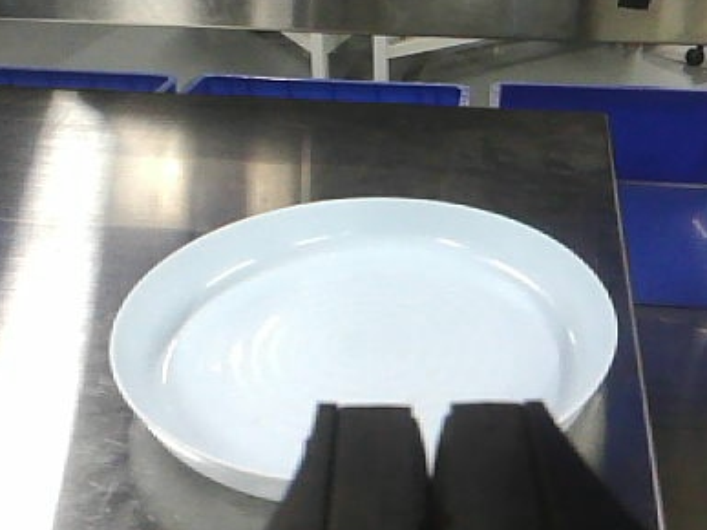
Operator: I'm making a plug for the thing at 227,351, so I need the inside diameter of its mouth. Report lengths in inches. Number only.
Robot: 6.6
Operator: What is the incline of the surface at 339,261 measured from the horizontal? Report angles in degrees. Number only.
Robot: 6
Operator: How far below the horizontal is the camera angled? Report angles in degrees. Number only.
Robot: 30
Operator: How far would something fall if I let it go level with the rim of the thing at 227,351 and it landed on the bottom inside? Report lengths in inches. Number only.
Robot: 0.7
